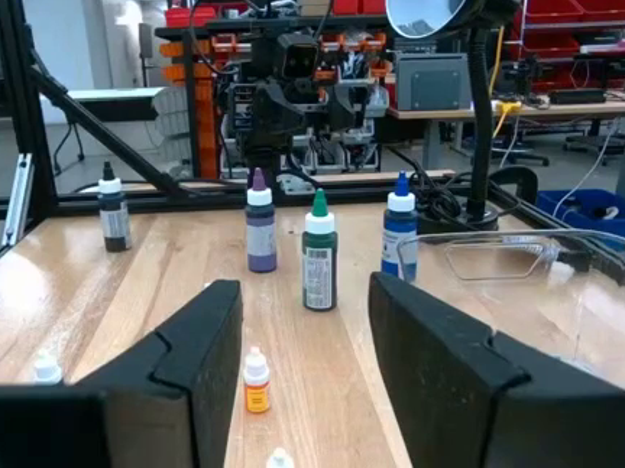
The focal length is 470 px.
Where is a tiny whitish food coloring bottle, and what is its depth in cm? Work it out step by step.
Position in the image: (256, 373)
Opposite edges: (256, 347), (256, 412)
Apparent size = 412 - 347 = 65 px
Actual size ≈ 4.4 cm
Distance = focal length * actual size / apparent size = 470 * 4.4 / 65 = 31.8 cm
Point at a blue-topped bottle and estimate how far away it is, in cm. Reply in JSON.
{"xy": [401, 200], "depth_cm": 48.2}
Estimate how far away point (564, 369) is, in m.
0.063
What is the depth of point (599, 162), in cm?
298.0
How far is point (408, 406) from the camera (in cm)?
8.5
